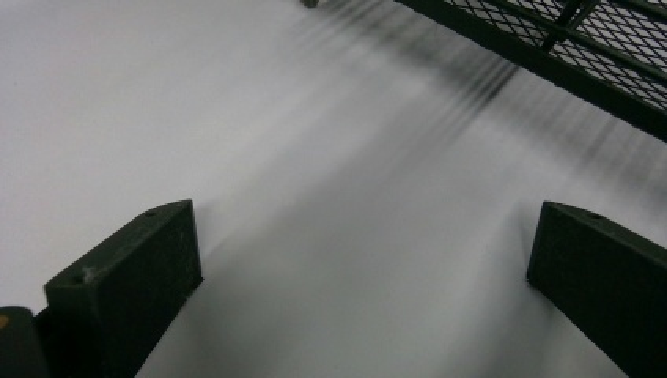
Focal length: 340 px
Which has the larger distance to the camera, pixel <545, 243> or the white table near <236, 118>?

the white table near <236, 118>

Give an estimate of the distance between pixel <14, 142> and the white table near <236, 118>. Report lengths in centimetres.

roughly 10.8 cm

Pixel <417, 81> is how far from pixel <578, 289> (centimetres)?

roughly 11.9 cm

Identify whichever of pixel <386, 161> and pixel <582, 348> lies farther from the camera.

pixel <386, 161>

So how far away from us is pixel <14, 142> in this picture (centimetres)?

roughly 16.4 cm

